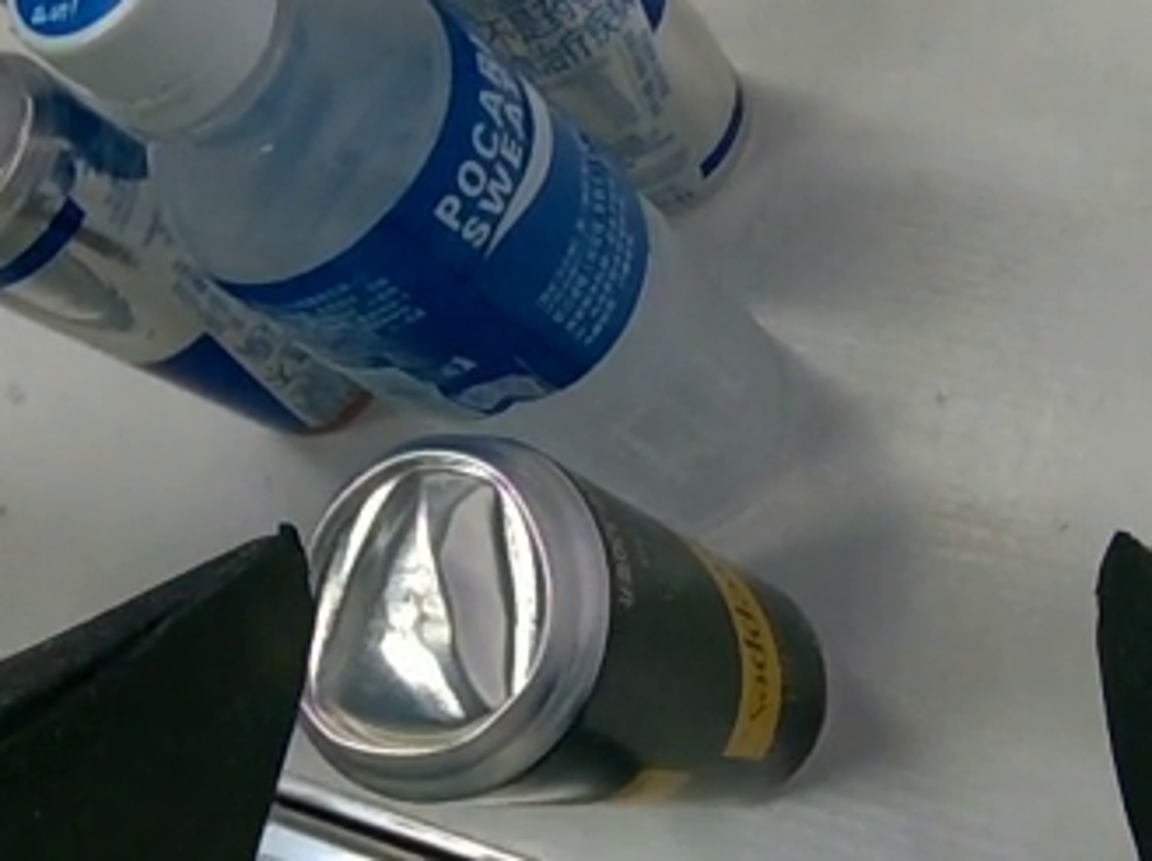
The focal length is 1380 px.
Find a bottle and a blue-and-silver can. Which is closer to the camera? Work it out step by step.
Bottle: pixel (355, 166), depth ~ 20.8 cm
Blue-and-silver can: pixel (12, 194), depth ~ 28.7 cm
Comparison: 20.8 < 28.7
Closer: bottle
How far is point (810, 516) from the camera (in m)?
0.346
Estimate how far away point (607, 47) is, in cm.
32.0
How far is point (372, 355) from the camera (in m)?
0.238
